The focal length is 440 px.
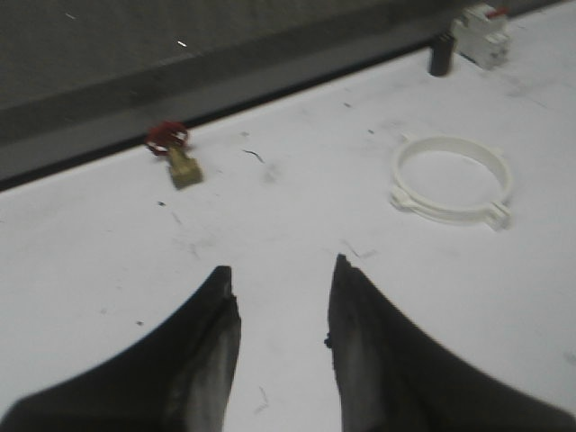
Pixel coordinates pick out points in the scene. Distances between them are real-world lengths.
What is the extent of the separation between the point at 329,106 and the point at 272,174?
0.493 ft

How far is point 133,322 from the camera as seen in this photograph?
38.8 cm

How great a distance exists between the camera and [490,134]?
54.0 cm

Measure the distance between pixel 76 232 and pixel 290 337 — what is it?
0.258 meters

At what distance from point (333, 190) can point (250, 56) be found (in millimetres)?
207

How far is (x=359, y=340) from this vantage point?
9.7 centimetres

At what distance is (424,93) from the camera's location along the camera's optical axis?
61.1 centimetres

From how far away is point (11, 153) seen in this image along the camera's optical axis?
0.505m

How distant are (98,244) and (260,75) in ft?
0.965

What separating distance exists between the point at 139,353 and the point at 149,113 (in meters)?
0.513

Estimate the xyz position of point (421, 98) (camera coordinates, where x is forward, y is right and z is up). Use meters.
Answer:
(0.603, 0.181, 0.133)

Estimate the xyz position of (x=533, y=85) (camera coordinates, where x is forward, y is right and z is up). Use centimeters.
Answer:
(60.8, 33.4, 15.1)

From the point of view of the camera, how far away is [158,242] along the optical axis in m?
0.451

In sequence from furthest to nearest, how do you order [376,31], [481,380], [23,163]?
1. [376,31]
2. [23,163]
3. [481,380]

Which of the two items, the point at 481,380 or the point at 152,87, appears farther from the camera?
the point at 152,87

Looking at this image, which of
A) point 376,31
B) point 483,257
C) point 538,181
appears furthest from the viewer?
point 376,31

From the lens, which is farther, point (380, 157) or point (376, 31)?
point (376, 31)

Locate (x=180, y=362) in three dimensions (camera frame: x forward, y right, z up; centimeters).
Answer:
(7.4, -1.8, -2.8)

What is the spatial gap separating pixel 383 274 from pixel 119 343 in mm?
238

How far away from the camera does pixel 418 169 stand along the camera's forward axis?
50.3 cm

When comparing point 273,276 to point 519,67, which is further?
point 519,67

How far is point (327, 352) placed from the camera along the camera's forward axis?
0.358m

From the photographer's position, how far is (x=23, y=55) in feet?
1.538
